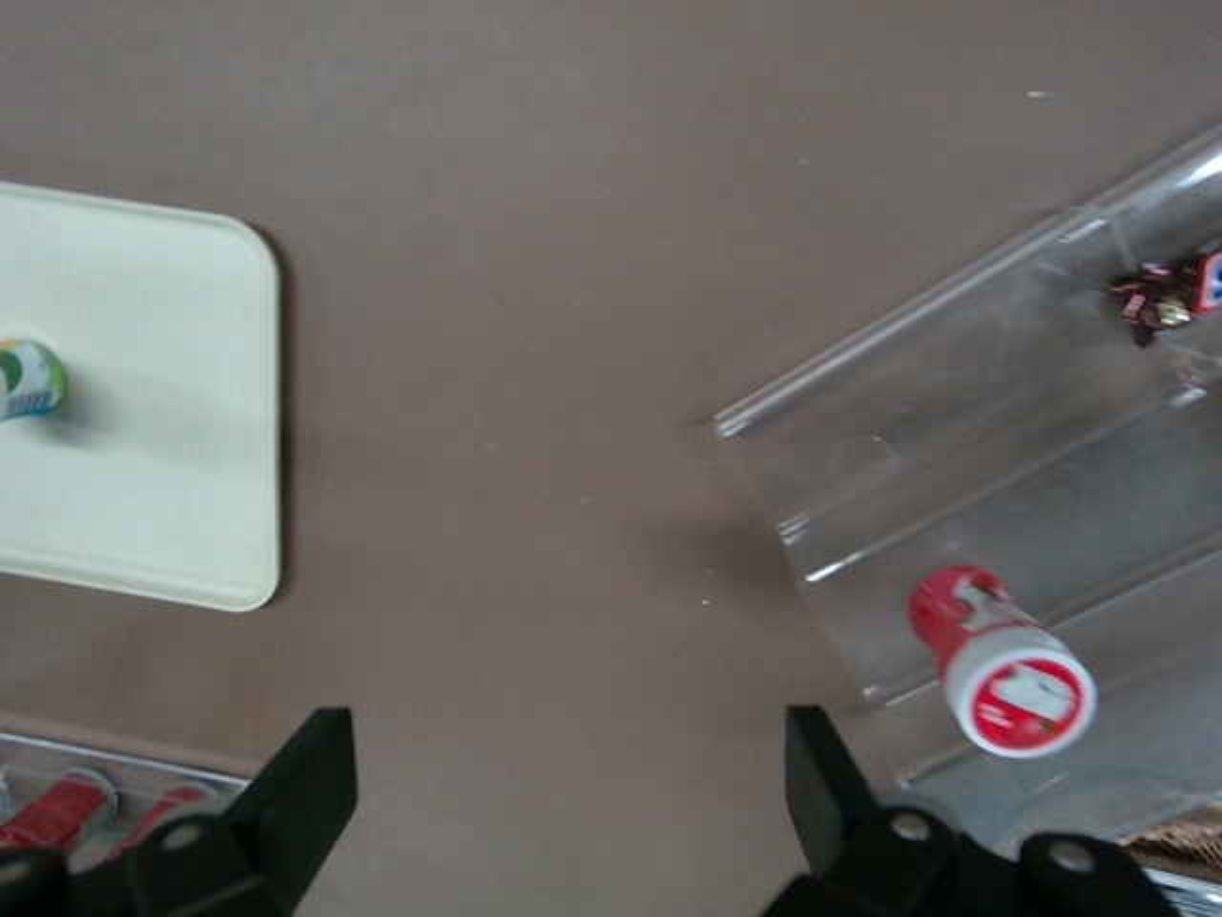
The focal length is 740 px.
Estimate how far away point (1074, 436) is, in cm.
43.7
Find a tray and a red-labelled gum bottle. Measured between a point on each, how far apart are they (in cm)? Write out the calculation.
Tray: at (172, 478), depth ≈ 49.7 cm
Red-labelled gum bottle: at (997, 660), depth ≈ 29.8 cm
Offset in the image plane ≈ 46.4 cm
Depth offset = 49.7 - 29.8 = 19.9 cm
Straight-line distance = √(offset in the image plane² + depth offset²) = √(46.4² + 19.9²) = 50.5 cm
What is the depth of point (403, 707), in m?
0.539
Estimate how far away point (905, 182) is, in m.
0.405
